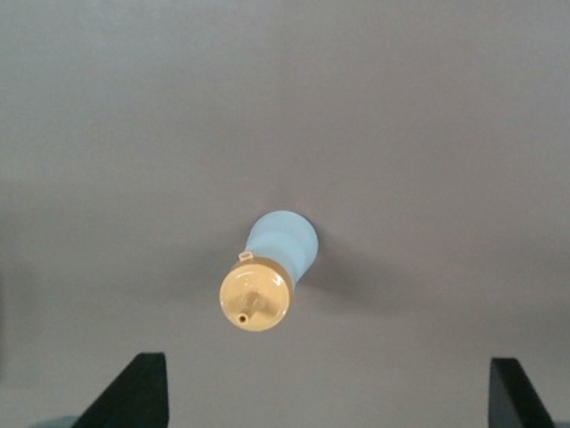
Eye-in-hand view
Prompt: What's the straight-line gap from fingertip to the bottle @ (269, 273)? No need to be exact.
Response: It's 254 mm.

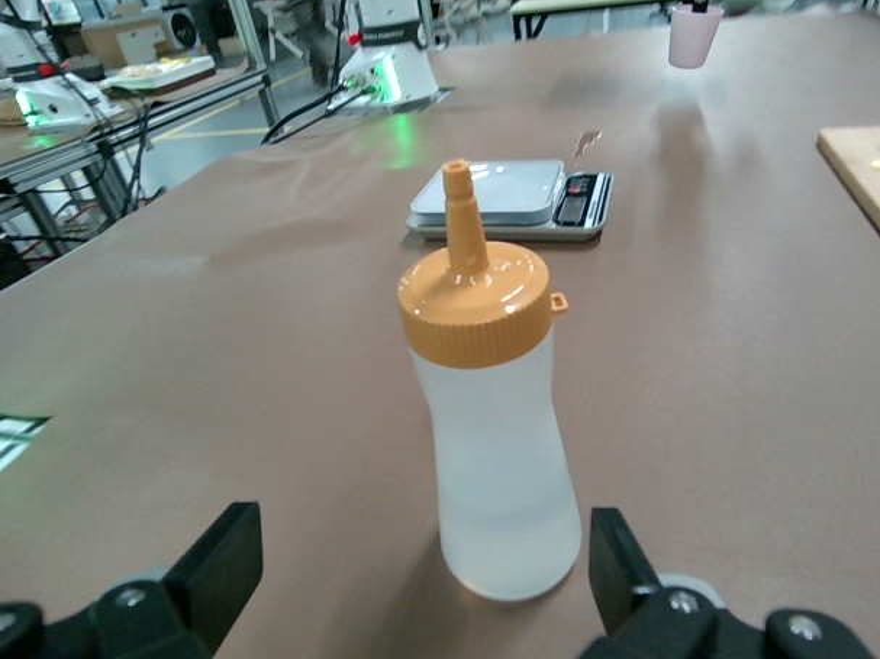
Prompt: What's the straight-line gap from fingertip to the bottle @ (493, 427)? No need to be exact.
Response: It's 46 mm.

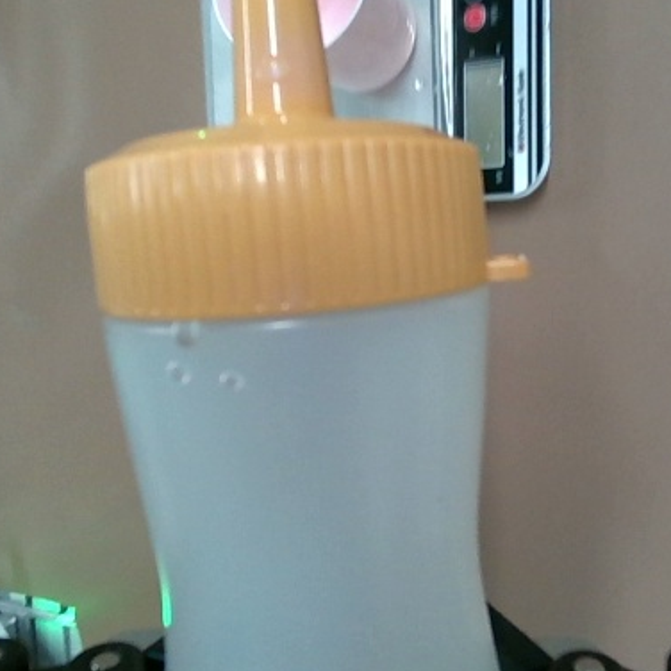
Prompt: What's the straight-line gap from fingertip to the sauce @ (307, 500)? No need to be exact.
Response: It's 83 mm.

